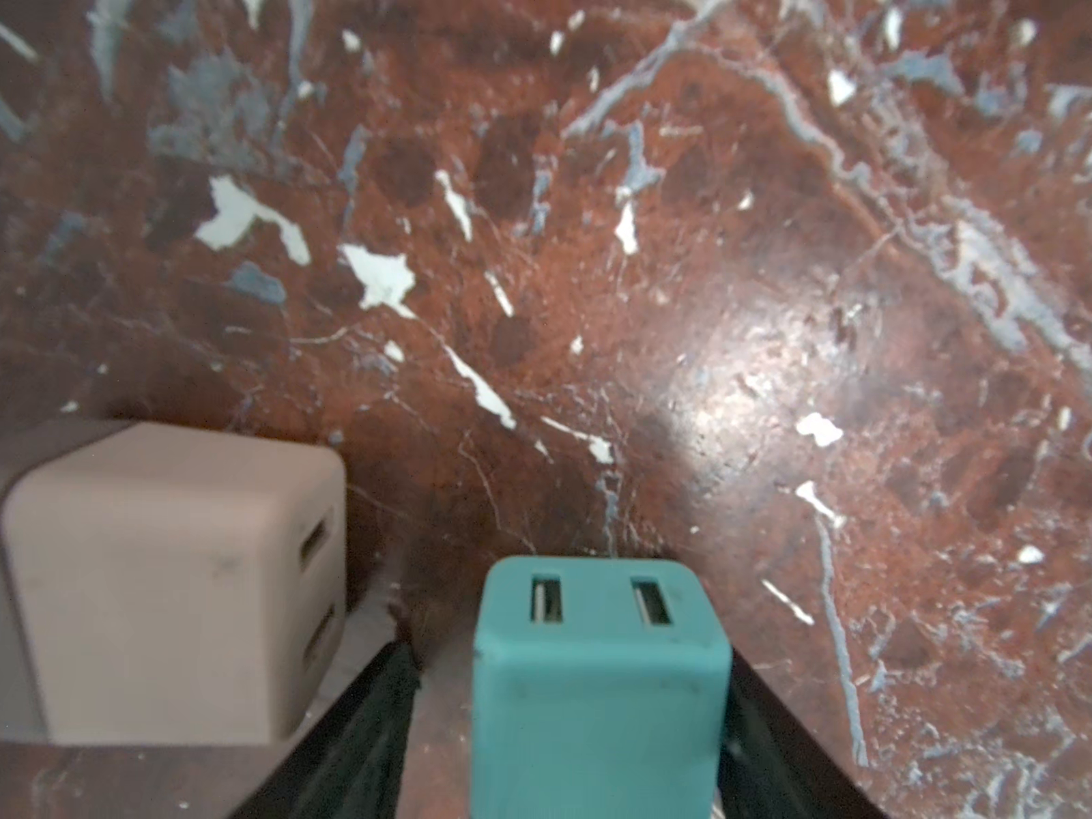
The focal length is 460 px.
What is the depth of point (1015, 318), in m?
0.081
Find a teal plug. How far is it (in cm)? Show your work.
Pixel: (604, 655)
Edges: (473, 687), (726, 692)
Span in the image = sqrt((726 - 473)**2 + (692 - 687)**2) = 253 px
Actual span ~ 3.9 cm
Depth = focal length * actual span / span in the image = 460 * 3.9 / 253 = 7.1 cm
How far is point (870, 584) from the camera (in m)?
0.096
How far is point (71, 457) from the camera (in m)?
0.063
